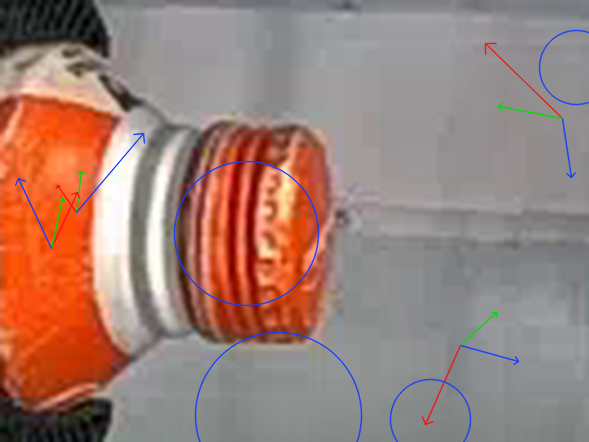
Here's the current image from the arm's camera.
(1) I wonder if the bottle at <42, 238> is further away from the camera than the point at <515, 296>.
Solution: no
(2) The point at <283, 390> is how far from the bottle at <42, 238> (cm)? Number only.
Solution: 29.2
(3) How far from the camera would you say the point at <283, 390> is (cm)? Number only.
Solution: 41.7
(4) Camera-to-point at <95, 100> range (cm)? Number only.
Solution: 14.6
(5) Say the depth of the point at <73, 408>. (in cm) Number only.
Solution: 15.5
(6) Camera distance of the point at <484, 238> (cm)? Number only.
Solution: 40.3
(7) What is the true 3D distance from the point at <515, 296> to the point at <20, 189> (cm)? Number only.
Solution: 30.0
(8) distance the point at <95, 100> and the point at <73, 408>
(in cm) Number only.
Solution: 4.8
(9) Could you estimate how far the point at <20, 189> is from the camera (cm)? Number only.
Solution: 13.3
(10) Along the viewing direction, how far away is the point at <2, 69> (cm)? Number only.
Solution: 14.3
